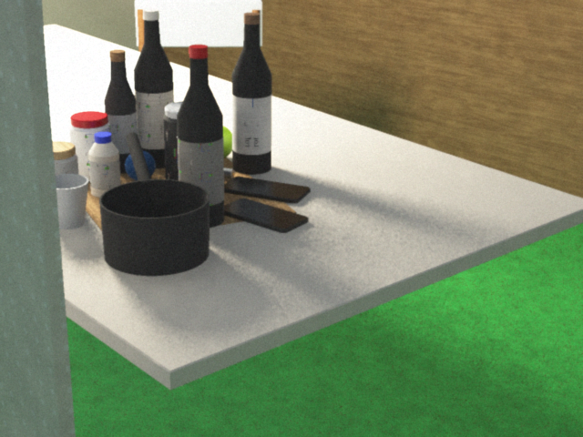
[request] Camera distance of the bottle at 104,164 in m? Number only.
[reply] 1.87
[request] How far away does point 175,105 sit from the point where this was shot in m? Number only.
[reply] 1.92
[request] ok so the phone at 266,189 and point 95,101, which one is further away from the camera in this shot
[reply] point 95,101
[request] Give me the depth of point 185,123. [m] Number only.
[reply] 1.71
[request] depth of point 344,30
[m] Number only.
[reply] 4.53
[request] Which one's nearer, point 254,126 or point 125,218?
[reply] point 125,218
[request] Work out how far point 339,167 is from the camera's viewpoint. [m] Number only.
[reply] 2.07
